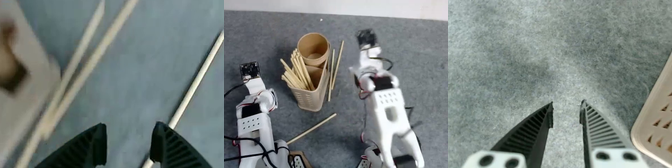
[request] The loose chopstick located at 195,82 is how far from the camera?
[reply] 26 centimeters.
[request] What's the camera's distance to point 61,152?
[reply] 10 centimeters.
[request] What distance is point 200,59 from the camera at?
[reply] 27 centimeters.
[request] Answer this for the image: point 177,48 closer to the camera than point 113,163? (yes/no)
[reply] No.
[request] What's the straight distance from point 79,108 over to the loose chopstick located at 195,82?
[reply] 12 centimeters.
[request] Find the distance between point 100,64 and the camera.
[reply] 26 centimeters.
